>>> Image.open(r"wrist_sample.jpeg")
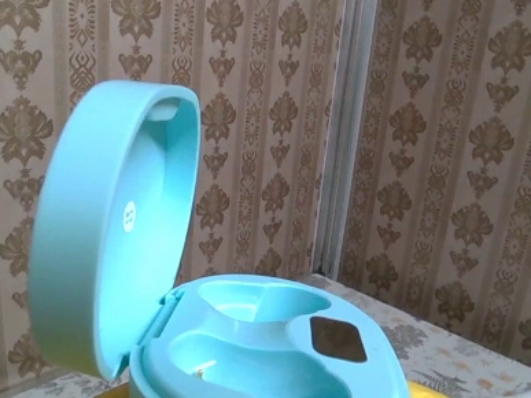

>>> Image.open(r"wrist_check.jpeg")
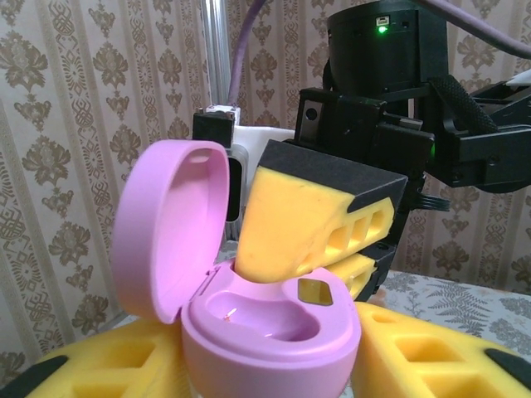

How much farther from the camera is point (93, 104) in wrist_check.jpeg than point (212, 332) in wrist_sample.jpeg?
449 mm
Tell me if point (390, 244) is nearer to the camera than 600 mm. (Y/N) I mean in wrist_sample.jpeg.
N
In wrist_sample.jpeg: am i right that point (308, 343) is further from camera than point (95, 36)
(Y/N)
N
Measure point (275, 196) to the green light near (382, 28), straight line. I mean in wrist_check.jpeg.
Approximately 146 mm
